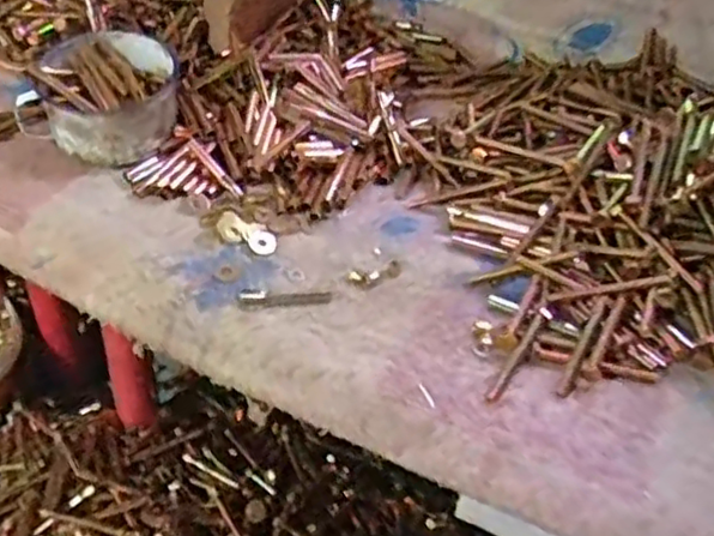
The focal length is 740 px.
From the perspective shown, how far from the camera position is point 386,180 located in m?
0.830

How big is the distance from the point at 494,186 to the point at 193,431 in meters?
0.544

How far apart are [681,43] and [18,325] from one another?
99.5 cm

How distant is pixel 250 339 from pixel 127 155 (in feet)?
0.956

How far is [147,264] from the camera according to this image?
27.57 inches

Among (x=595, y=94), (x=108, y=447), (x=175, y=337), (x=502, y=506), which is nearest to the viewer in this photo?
(x=502, y=506)

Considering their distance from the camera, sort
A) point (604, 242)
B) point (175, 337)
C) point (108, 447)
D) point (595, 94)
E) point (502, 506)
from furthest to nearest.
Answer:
1. point (108, 447)
2. point (595, 94)
3. point (604, 242)
4. point (175, 337)
5. point (502, 506)

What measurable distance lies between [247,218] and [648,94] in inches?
20.36

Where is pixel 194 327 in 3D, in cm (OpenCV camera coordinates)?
(-14.6, 5.4, 66.2)

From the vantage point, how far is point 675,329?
66.9 centimetres

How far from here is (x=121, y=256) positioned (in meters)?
0.705

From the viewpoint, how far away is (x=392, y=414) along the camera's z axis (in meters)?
0.597

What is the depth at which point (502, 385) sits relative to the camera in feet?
2.035

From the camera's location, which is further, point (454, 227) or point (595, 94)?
point (595, 94)

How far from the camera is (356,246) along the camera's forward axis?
2.439 ft

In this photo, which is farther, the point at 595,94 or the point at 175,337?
the point at 595,94

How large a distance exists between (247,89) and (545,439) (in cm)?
51.5

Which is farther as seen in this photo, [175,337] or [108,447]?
[108,447]

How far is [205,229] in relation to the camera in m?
0.744

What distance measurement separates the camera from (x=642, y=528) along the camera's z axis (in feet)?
1.744

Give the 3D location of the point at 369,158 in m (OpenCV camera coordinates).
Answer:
(0.013, -0.123, 0.837)

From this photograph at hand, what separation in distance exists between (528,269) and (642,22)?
462 mm

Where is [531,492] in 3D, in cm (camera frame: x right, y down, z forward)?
(12.3, 15.9, 54.7)
